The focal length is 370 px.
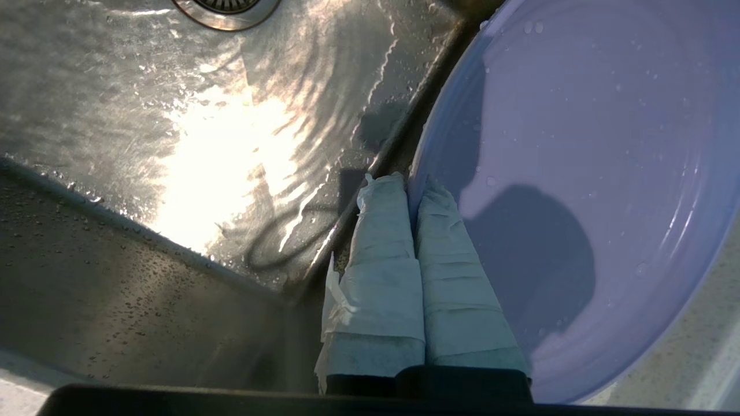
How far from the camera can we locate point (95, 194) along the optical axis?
0.37m

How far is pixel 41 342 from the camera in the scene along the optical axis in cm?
20.0

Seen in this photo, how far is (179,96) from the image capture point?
38.2 centimetres

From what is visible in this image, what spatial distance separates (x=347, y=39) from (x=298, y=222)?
0.21 meters

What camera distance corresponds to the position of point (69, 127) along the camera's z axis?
1.181 ft

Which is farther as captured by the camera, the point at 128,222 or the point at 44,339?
the point at 128,222

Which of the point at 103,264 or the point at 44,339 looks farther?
the point at 103,264

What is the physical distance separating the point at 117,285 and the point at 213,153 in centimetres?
16.2

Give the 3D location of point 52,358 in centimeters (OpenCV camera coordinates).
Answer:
(-16.9, 7.9, 19.4)

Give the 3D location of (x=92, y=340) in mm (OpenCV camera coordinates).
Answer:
(-168, 79, 221)

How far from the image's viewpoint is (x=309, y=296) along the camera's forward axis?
1.382 ft

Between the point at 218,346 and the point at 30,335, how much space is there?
12.0 cm

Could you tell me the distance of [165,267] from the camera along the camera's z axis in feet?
1.16

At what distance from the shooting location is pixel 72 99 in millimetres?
358

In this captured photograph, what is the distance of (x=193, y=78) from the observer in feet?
1.26

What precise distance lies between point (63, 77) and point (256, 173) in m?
0.20

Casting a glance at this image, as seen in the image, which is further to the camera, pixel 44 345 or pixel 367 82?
pixel 367 82

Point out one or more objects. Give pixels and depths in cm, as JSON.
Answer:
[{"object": "sink floor", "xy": [173, 114], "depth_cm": 38.2}]
